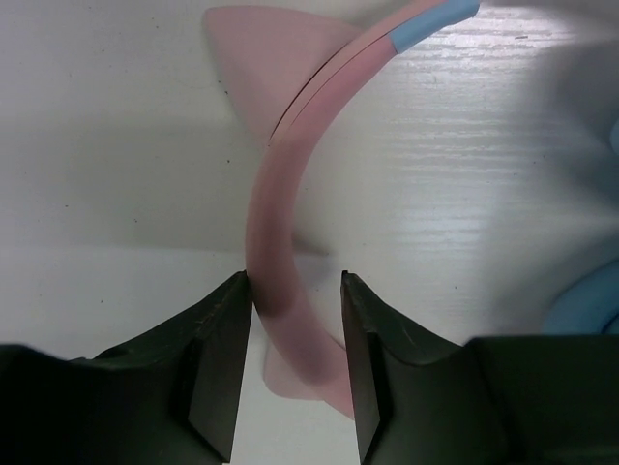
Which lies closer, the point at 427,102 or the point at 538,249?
the point at 427,102

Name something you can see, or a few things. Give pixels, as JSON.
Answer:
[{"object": "pink headband", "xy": [280, 242]}]

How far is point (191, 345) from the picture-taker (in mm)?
82

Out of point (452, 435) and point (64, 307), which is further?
point (64, 307)

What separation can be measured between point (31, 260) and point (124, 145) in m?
0.076

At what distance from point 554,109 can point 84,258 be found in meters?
0.200

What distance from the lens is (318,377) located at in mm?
171

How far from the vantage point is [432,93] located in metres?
0.133

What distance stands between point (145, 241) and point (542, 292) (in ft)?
0.580

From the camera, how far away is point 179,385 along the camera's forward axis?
0.072 meters

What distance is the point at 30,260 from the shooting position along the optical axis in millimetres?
171

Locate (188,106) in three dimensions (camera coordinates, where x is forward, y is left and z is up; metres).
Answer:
(0.138, 0.046, 0.046)

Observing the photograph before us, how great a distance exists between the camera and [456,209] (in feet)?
0.500

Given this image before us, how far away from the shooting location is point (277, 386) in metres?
0.201

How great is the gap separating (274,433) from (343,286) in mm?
132

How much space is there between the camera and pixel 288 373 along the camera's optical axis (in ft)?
0.645

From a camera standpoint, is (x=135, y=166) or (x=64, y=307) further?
(x=64, y=307)

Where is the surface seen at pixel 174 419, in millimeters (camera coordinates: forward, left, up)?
(69, 26, -34)
